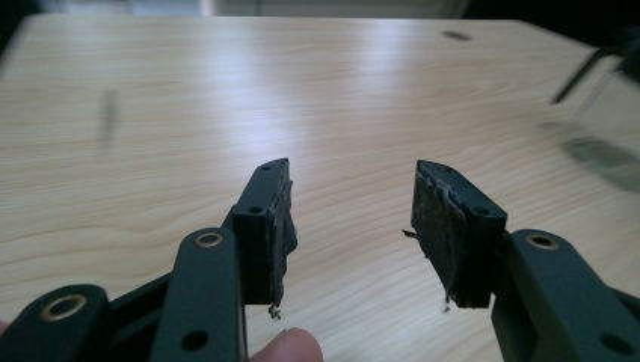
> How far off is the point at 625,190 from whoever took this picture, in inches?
Somewhere near 9.4 in.
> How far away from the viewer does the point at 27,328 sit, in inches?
2.0 in.
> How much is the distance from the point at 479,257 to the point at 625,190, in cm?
It's about 25.1 cm.
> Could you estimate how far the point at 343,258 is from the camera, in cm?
It's roughly 15.9 cm from the lens.
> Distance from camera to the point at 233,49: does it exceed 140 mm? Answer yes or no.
yes
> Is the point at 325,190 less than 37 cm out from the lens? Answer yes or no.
yes
